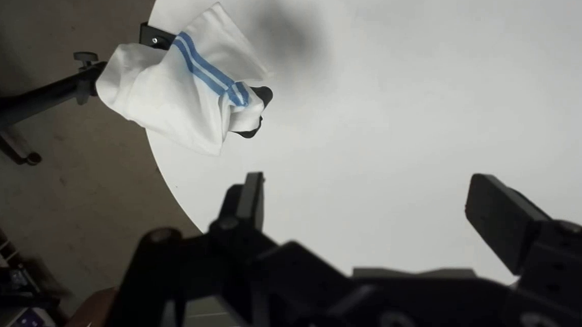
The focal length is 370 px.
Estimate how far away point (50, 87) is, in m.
0.496
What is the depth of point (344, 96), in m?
0.681
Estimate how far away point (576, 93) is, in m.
0.586
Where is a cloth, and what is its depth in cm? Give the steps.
Pixel: (176, 89)
Edges: (136, 122), (249, 43)
Apparent span = √((249 - 136)² + (122 - 43)²) = 138 px
True span ≈ 18.4 cm
Depth = focal length × true span / apparent span = 370 × 18.4 / 138 = 49.3 cm
